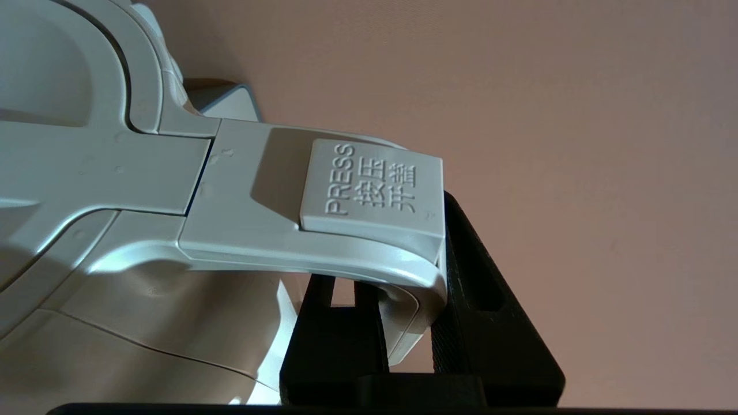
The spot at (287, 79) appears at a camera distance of 14 in.
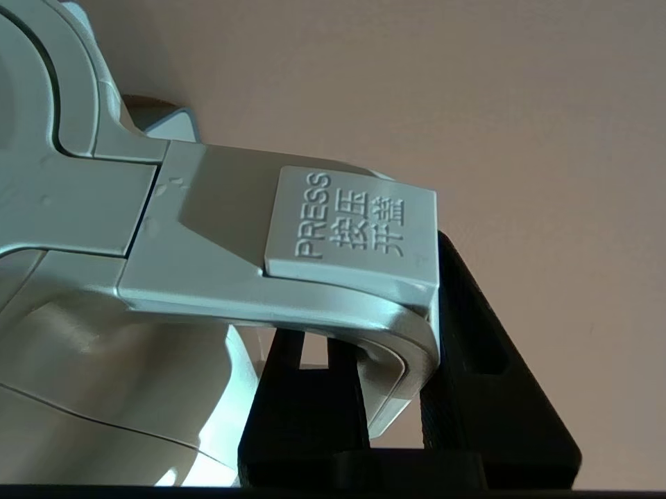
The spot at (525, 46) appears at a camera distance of 10 in.
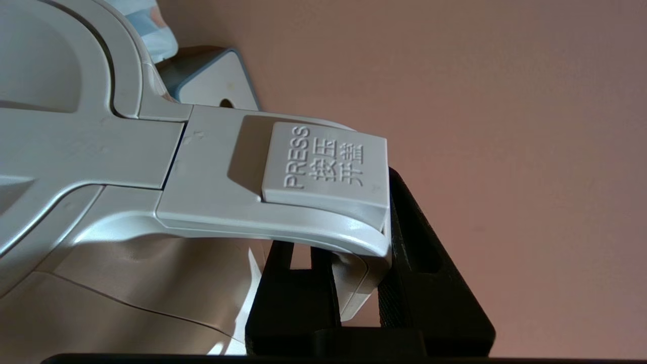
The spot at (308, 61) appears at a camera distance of 13 in.
